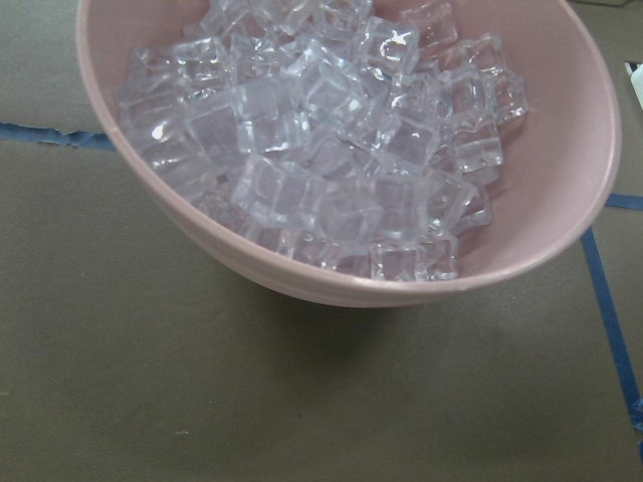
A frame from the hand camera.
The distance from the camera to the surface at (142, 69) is 7 inches.
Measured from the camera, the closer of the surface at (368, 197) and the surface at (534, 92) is the surface at (368, 197).
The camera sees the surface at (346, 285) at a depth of 5 inches.
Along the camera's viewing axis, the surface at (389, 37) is 9 inches out.
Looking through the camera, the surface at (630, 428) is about 9 inches away.
